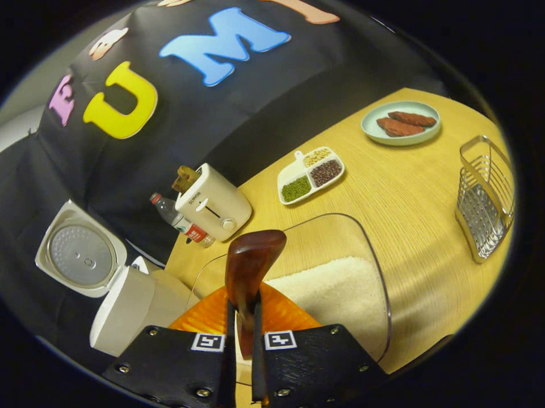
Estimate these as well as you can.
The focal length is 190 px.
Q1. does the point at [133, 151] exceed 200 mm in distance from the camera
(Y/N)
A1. Y

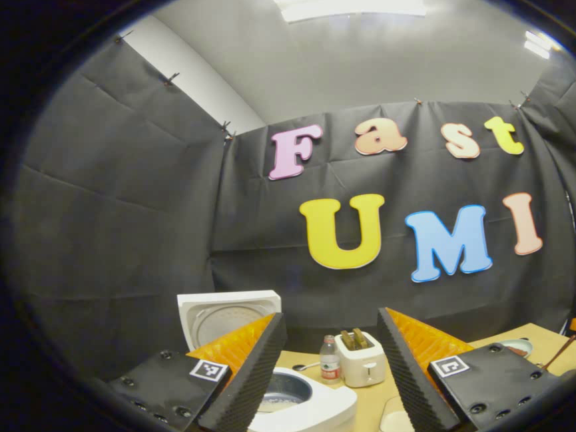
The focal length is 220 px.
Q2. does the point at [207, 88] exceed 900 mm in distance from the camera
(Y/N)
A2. Y

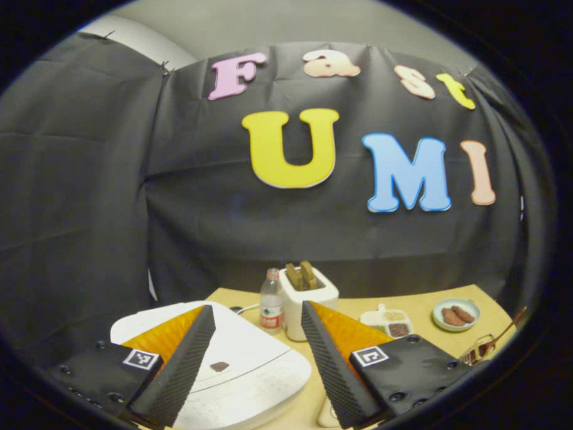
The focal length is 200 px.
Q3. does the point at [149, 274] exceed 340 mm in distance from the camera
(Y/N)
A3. Y

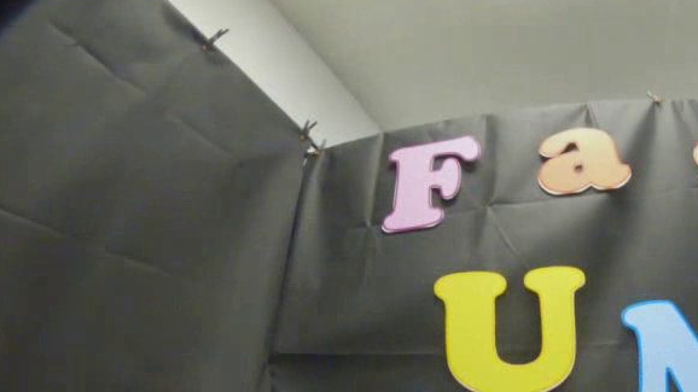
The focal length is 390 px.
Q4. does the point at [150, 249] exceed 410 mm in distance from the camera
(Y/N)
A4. Y

